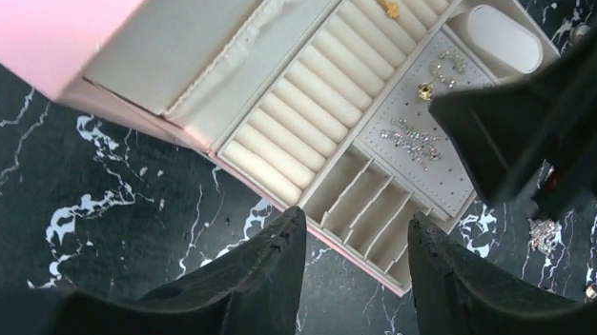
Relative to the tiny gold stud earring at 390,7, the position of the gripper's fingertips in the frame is lower.
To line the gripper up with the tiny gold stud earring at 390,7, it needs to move 2.2 cm right.
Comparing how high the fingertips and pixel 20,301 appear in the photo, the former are higher.
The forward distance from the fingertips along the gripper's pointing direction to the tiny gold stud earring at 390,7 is 19.0 cm.
